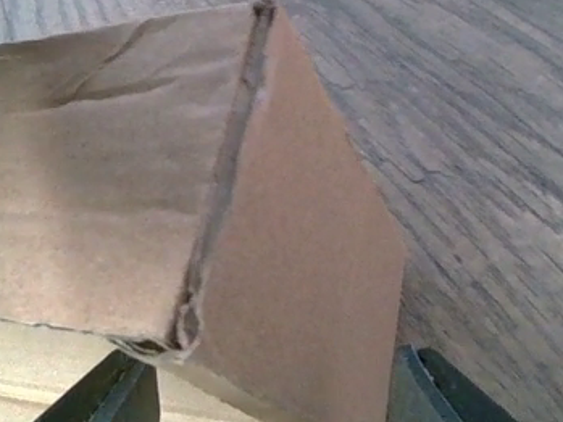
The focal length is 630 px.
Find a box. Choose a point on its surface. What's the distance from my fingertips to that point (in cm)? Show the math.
Where the fingertips would meet: pixel (273, 384), depth ≈ 9.5 cm
Box: pixel (154, 186), depth ≈ 8.1 cm
Ahead = object depth - fingertip depth = 8.1 - 9.5 = -1.4 cm
Right of the fingertips ≈ -1.6 cm
Down from the fingertips ≈ -3.1 cm
Total distance = √(ahead² + right² + down²) = √((-1.4)² + (-1.6)² + (-3.1)²) = 3.8 cm
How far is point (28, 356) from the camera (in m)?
0.19
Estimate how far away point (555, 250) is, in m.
0.15
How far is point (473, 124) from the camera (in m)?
0.18
